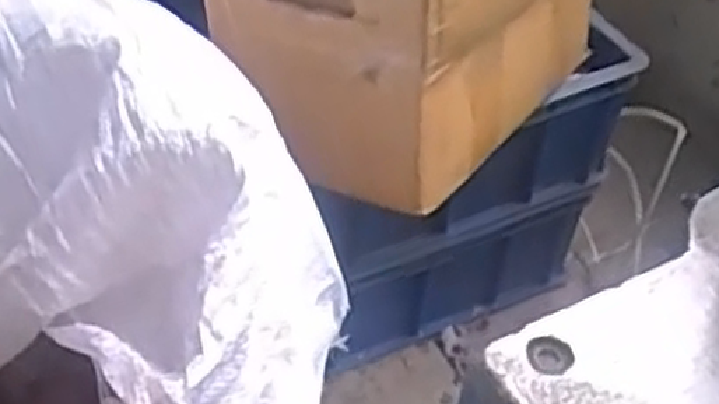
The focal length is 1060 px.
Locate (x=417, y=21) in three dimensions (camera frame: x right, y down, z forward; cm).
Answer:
(3.6, -11.3, 65.5)

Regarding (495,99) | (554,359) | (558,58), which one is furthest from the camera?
(558,58)

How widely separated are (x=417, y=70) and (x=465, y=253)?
1.110ft

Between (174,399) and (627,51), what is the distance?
2.175 feet

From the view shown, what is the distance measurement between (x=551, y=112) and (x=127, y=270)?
530 millimetres

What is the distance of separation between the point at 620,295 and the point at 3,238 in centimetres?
29.6

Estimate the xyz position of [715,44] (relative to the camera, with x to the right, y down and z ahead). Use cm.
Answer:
(44.2, -19.6, 129.7)

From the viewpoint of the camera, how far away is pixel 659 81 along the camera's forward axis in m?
1.372

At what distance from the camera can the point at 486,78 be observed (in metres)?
0.746

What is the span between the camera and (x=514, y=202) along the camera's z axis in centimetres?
97.9

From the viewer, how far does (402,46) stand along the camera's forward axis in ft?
2.194

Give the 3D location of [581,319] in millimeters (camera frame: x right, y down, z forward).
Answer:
(109, 57, 518)

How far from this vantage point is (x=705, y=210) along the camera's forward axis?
57.8 centimetres

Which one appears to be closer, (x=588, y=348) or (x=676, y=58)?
(x=588, y=348)

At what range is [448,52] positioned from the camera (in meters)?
0.689

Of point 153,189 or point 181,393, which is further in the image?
point 153,189

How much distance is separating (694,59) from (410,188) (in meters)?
0.729

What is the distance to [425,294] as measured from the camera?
98.8 centimetres

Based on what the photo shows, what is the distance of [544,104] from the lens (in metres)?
0.881

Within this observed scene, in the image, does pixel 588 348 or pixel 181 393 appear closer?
pixel 181 393

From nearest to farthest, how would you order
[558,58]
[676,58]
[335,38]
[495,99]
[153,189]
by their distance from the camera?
[153,189] → [335,38] → [495,99] → [558,58] → [676,58]

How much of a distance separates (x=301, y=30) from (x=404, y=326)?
0.386m

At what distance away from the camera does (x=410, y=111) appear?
2.274 ft
